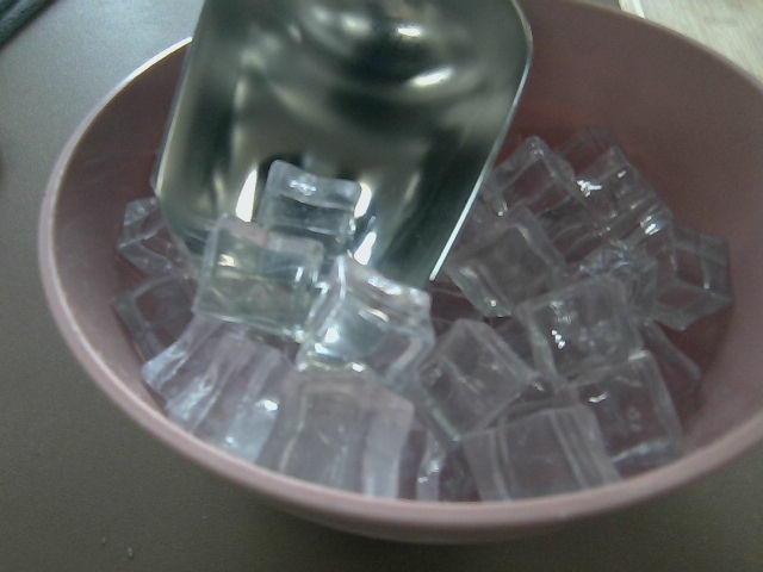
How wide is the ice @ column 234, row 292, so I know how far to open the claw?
3.4 cm
